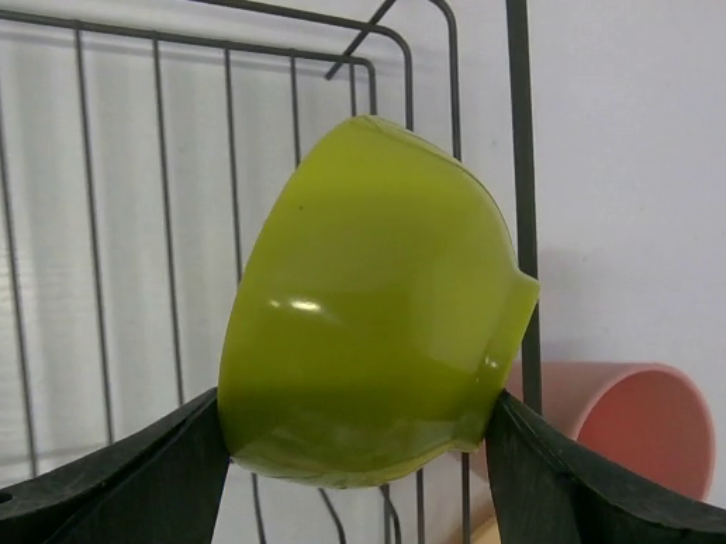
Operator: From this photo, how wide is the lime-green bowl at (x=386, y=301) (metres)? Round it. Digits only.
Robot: 0.06
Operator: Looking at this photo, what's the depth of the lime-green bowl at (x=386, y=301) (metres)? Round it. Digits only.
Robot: 0.11
